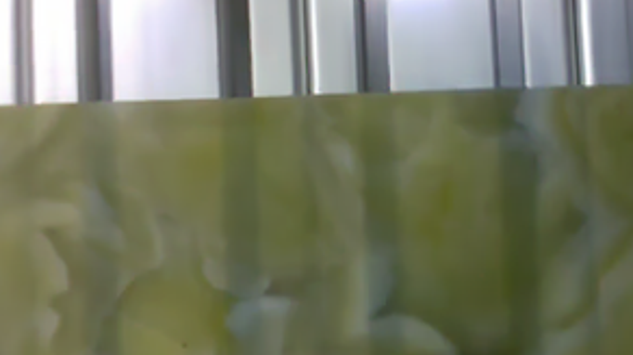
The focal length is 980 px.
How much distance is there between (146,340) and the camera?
0.288 m

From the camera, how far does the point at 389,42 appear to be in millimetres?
286

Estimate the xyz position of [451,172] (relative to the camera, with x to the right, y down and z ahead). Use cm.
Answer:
(3.9, -0.2, 28.0)

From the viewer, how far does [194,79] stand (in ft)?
0.961

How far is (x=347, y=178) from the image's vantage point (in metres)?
0.284

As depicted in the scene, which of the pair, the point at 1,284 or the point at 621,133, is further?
the point at 1,284

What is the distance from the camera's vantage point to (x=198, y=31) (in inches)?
11.56

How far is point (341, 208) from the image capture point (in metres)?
0.283

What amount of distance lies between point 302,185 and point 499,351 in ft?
0.243

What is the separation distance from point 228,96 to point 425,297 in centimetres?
8.2

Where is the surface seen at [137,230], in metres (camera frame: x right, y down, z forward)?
(-0.050, 0.015, 0.291)

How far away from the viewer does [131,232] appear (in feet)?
0.954

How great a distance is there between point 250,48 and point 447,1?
5.9 cm

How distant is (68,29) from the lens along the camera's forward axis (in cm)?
29.9

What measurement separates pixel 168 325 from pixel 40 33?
0.304 feet

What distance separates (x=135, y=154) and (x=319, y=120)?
0.053 metres

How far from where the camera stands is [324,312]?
28.2 centimetres

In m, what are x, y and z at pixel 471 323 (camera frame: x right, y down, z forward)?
(0.044, 0.042, 0.276)

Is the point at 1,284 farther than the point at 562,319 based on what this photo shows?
Yes

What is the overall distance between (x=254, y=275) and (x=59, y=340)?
0.187 ft
